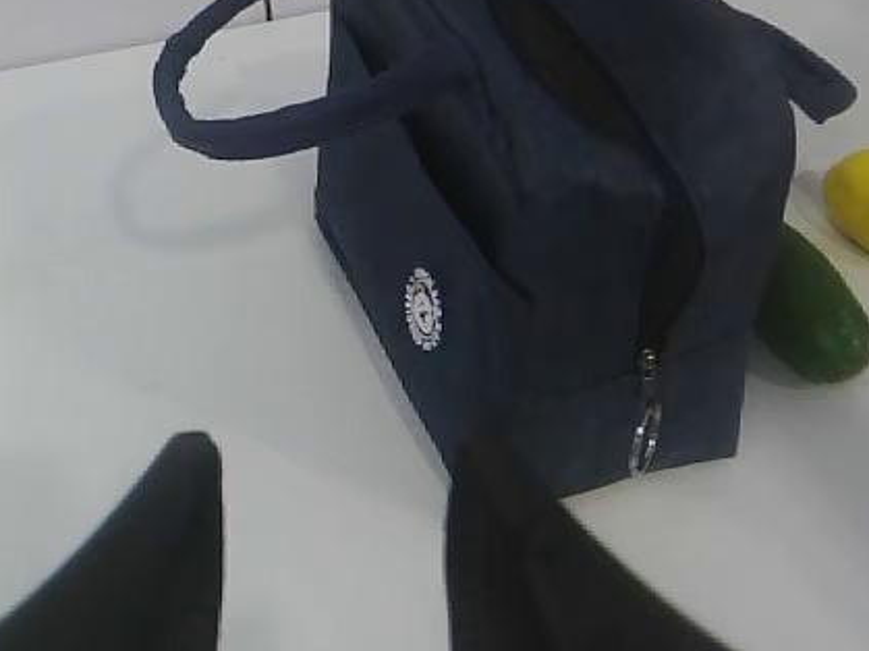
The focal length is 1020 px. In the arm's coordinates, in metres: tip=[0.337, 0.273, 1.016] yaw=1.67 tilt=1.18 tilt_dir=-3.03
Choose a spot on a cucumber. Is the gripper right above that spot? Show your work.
Cucumber: pixel (814, 322)
Going straight down, the gripper lands: below the picture
Error right in the picture ≈ 0.217 m
Error up in the picture ≈ 0.251 m
Picture right, in the arm's axes = (cos(yaw), sin(yaw)) = (cos(1.67), sin(1.67)) = (-0.099, 0.995)
Picture up, in the arm's axes = (-sin(yaw), cos(yaw)) = (-0.995, -0.099)
Move = error right · picture right + error up · picture up = 0.217 · (-0.099, 0.995) + 0.251 · (-0.995, -0.099) = (-0.271, 0.191) m
Goal = tip + move = (0.337, 0.273) + (-0.271, 0.191) = (0.066, 0.464) m
Distance to move = √((-0.271)² + 0.191²) = 0.332 m
Lined up (within 0.02 m)? 0.332 ≥ 0.02, so no
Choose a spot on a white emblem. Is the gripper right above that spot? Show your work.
White emblem: pixel (422, 291)
Going straight down, the gripper lands: below the picture
Error right in the picture ≈ 0.036 m
Error up in the picture ≈ 0.231 m
Picture right, in the arm's axes = (cos(yaw), sin(yaw)) = (cos(1.67), sin(1.67)) = (-0.099, 0.995)
Picture up, in the arm's axes = (-sin(yaw), cos(yaw)) = (-0.995, -0.099)
Move = error right · picture right + error up · picture up = 0.036 · (-0.099, 0.995) + 0.231 · (-0.995, -0.099) = (-0.233, 0.013) m
Goal = tip + move = (0.337, 0.273) + (-0.233, 0.013) = (0.104, 0.286) m
Distance to move = √((-0.233)² + 0.013²) = 0.233 m
Lined up (within 0.02 m)? 0.233 ≥ 0.02, so no
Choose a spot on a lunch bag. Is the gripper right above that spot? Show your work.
Lunch bag: pixel (550, 129)
Going straight down, the gripper lands: below the picture
Error right in the picture ≈ 0.073 m
Error up in the picture ≈ 0.210 m
Picture right, in the arm's axes = (cos(yaw), sin(yaw)) = (cos(1.67), sin(1.67)) = (-0.099, 0.995)
Picture up, in the arm's axes = (-sin(yaw), cos(yaw)) = (-0.995, -0.099)
Move = error right · picture right + error up · picture up = 0.073 · (-0.099, 0.995) + 0.210 · (-0.995, -0.099) = (-0.216, 0.052) m
Goal = tip + move = (0.337, 0.273) + (-0.216, 0.052) = (0.121, 0.325) m
Distance to move = √((-0.216)² + 0.052²) = 0.222 m
Lined up (within 0.02 m)? 0.222 ≥ 0.02, so no
